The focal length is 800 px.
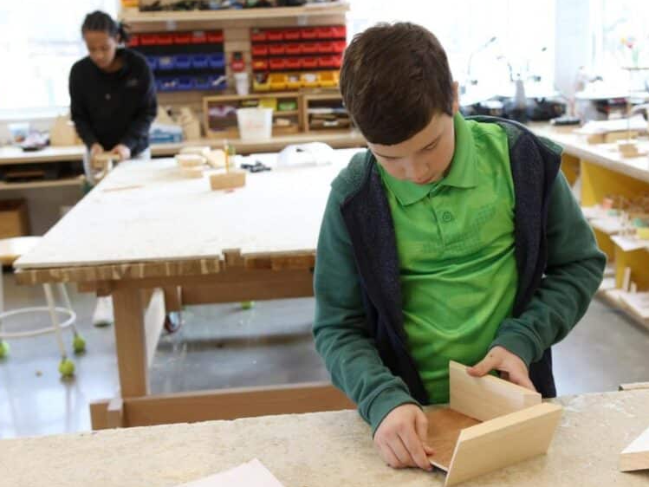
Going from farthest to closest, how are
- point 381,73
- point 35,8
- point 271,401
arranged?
point 35,8, point 271,401, point 381,73

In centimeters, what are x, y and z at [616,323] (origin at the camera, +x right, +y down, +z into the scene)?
(132, 36, 361)

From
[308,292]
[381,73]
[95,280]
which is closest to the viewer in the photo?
[381,73]

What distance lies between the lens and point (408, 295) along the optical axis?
1.20 metres

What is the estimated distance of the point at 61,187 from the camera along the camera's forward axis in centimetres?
529

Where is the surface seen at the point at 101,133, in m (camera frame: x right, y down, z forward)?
(-1.15, -0.57, 4.13)

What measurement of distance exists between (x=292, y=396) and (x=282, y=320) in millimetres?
1544

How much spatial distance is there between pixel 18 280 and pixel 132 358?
19.5 inches

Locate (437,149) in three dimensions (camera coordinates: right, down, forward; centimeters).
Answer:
(15, -12, 105)

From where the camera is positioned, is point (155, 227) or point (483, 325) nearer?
point (483, 325)

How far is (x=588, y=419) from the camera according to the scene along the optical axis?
3.52 feet

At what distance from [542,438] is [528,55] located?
4.44 meters

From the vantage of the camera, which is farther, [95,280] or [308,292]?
[308,292]

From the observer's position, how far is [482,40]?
5194mm

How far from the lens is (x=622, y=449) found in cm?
100

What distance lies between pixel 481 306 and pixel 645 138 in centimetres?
309

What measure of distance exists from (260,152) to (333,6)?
3.30 ft

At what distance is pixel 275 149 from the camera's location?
4.76 meters

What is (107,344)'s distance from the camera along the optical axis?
368cm

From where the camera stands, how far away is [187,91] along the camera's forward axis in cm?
525

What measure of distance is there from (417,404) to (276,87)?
14.0ft

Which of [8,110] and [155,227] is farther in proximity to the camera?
[8,110]

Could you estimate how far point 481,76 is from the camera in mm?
5103
